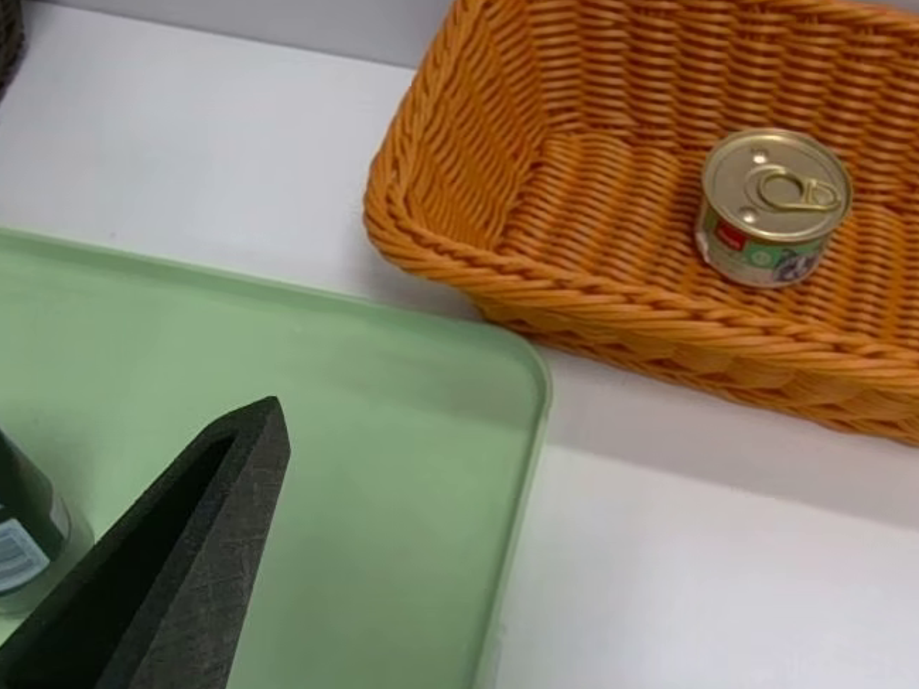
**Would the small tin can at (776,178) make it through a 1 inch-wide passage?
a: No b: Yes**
a

